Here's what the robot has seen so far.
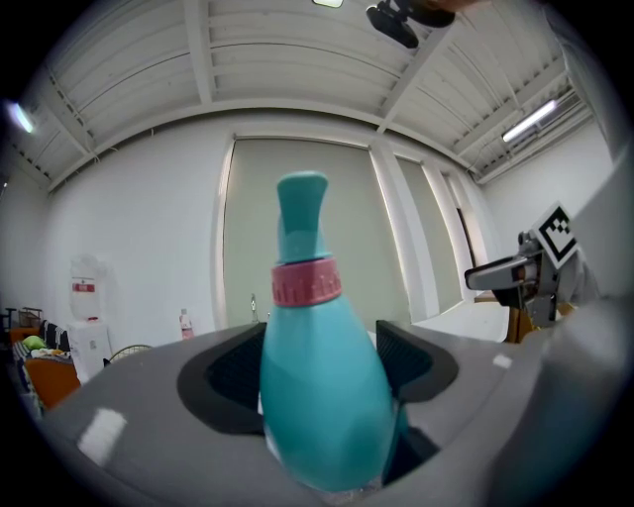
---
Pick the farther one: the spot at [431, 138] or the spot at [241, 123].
the spot at [431, 138]
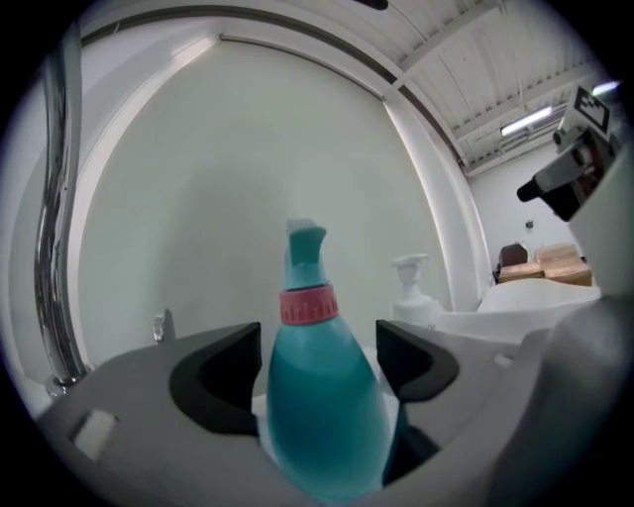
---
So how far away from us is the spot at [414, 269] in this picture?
5.6 inches
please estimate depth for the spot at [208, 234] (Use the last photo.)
9.2 inches
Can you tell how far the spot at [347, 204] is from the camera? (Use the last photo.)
16.9 inches
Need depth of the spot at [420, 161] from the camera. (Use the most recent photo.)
35.6 inches
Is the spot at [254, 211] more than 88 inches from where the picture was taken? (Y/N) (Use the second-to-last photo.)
N
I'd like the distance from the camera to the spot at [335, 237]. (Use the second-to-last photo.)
47.0 inches
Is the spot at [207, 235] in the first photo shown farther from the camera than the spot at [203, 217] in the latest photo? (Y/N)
Y
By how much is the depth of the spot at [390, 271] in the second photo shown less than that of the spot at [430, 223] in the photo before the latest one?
42.3 inches
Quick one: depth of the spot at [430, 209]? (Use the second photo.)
33.7 inches
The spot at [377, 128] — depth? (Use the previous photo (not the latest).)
55.8 inches
